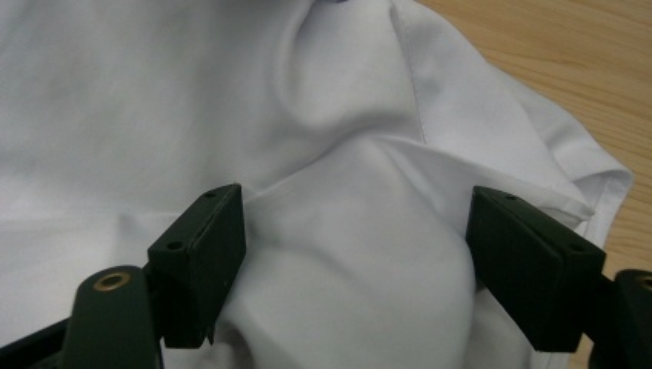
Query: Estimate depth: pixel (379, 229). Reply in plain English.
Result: 9.8cm or so.
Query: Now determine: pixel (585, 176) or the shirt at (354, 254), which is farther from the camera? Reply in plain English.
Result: It's pixel (585, 176).
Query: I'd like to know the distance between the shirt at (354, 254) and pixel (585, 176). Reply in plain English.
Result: It's about 8.8cm.
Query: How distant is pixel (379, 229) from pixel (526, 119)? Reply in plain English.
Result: Approximately 7.6cm.
